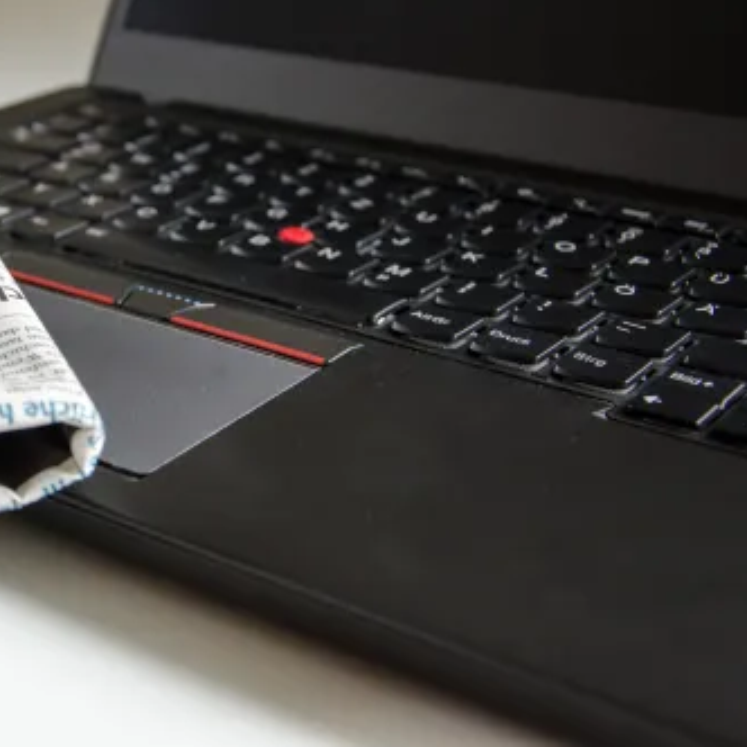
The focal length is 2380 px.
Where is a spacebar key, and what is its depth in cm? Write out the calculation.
Position in the image: (239, 277)
Edge pixels: (59, 241), (401, 304)
Apparent size = √((401 - 59)² + (304 - 241)²) = 348 px
Physical size ≈ 6.9 cm
Depth = focal length · physical size / apparent size = 2380 · 6.9 / 348 = 47.2 cm
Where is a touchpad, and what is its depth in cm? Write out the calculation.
Position in the image: (158, 379)
Edge pixels: (25, 295), (266, 401)
Apparent size = √((266 - 25)² + (401 - 295)²) = 263 px
Physical size ≈ 4.8 cm
Depth = focal length · physical size / apparent size = 2380 · 4.8 / 263 = 43.4 cm
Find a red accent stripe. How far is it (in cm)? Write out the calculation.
Position in the image: (248, 340)
Edge pixels: (172, 318), (325, 363)
Apparent size = √((325 - 172)² + (363 - 318)²) = 159 px
Physical size ≈ 2.9 cm
Depth = focal length · physical size / apparent size = 2380 · 2.9 / 159 = 43.4 cm
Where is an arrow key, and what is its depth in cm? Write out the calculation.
Position in the image: (682, 399)
Edge pixels: (622, 406), (736, 392)
Apparent size = √((736 - 622)² + (406 - 392)²) = 115 px
Physical size ≈ 2.0 cm
Depth = focal length · physical size / apparent size = 2380 · 2.0 / 115 = 41.4 cm
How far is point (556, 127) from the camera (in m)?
0.531
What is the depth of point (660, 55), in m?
0.519
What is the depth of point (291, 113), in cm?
57.8
